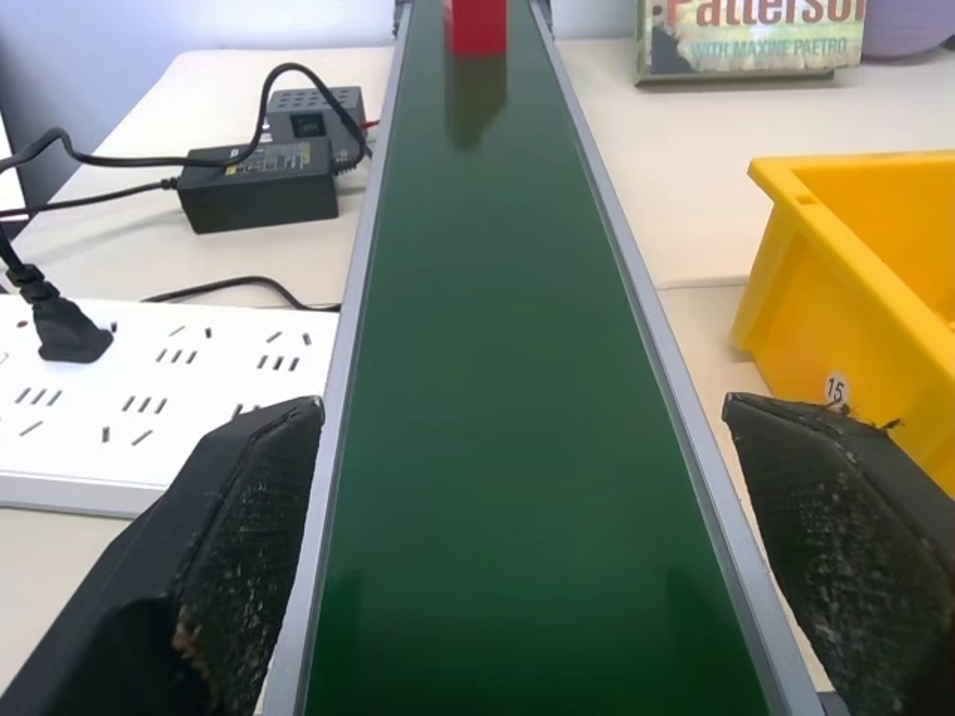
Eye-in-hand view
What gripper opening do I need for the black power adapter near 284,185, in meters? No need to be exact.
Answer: The black power adapter near 284,185: about 0.04 m.
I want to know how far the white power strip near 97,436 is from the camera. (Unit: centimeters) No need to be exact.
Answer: Estimated at 21 cm.
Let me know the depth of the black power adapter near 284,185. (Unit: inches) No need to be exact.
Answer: It's 14 in away.
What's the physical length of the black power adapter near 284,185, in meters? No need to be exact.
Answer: around 0.09 m
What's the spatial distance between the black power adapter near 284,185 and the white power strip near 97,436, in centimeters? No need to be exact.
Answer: 19 cm or so.
